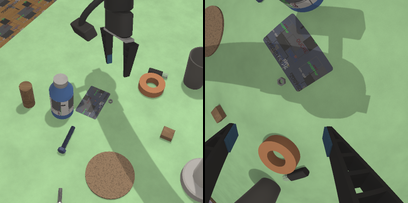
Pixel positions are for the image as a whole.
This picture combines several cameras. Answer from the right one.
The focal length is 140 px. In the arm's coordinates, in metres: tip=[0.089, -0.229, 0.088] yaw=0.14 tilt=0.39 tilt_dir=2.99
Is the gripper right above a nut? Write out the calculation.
Nut: at (279, 82)
Going straight down, the gripper lands at: (304, 104)
Error right in the picture ≈ -0.035 m
Error up in the picture ≈ 0.027 m
Picture right, in the arm's axes = (cos(yaw), sin(yaw)) = (cos(0.14), sin(0.14)) = (0.990, 0.140)
Picture up, in the arm's axes = (-sin(yaw), cos(yaw)) = (-0.140, 0.990)
Move = error right × picture right + error up × picture up = -0.035 × (0.990, 0.140) + 0.027 × (-0.140, 0.990) = (-0.038, 0.022) m
Goal = tip + move = (0.089, -0.229) + (-0.038, 0.022) = (0.051, -0.207) m
Distance to move = √((-0.038)² + 0.022²) = 0.044 m
Lined up (within 0.02 m)? 0.044 ≥ 0.02, so no
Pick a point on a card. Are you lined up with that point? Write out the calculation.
Card: at (297, 53)
Going straight down, the gripper lands at: (304, 104)
Error right in the picture ≈ -0.012 m
Error up in the picture ≈ 0.065 m
Picture right, in the arm's axes = (cos(yaw), sin(yaw)) = (cos(0.14), sin(0.14)) = (0.990, 0.140)
Picture up, in the arm's axes = (-sin(yaw), cos(yaw)) = (-0.140, 0.990)
Move = error right × picture right + error up × picture up = -0.012 × (0.990, 0.140) + 0.065 × (-0.140, 0.990) = (-0.021, 0.063) m
Goal = tip + move = (0.089, -0.229) + (-0.021, 0.063) = (0.068, -0.166) m
Distance to move = √((-0.021)² + 0.063²) = 0.066 m
Lined up (within 0.02 m)? 0.066 ≥ 0.02, so no
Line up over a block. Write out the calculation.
Block: at (218, 113)
Going straight down, the gripper lands at: (304, 104)
Error right in the picture ≈ -0.158 m
Error up in the picture ≈ -0.038 m
Picture right, in the arm's axes = (cos(yaw), sin(yaw)) = (cos(0.14), sin(0.14)) = (0.990, 0.140)
Picture up, in the arm's axes = (-sin(yaw), cos(yaw)) = (-0.140, 0.990)
Move = error right × picture right + error up × picture up = -0.158 × (0.990, 0.140) + (-0.038) × (-0.140, 0.990) = (-0.151, -0.060) m
Goal = tip + move = (0.089, -0.229) + (-0.151, -0.060) = (-0.062, -0.289) m
Distance to move = √((-0.151)² + (-0.060)²) = 0.162 m
Lined up before moving (within 0.02 m)? 0.162 ≥ 0.02, so no
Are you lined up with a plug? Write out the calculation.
Plug: at (296, 174)
Going straight down, the gripper lands at: (304, 104)
Error right in the picture ≈ -0.002 m
Error up in the picture ≈ -0.116 m
Picture right, in the arm's axes = (cos(yaw), sin(yaw)) = (cos(0.14), sin(0.14)) = (0.990, 0.140)
Picture up, in the arm's axes = (-sin(yaw), cos(yaw)) = (-0.140, 0.990)
Move = error right × picture right + error up × picture up = -0.002 × (0.990, 0.140) + (-0.116) × (-0.140, 0.990) = (0.014, -0.115) m
Goal = tip + move = (0.089, -0.229) + (0.014, -0.115) = (0.103, -0.344) m
Distance to move = √(0.014² + (-0.115)²) = 0.116 m
Lined up (within 0.02 m)? 0.116 ≥ 0.02, so no
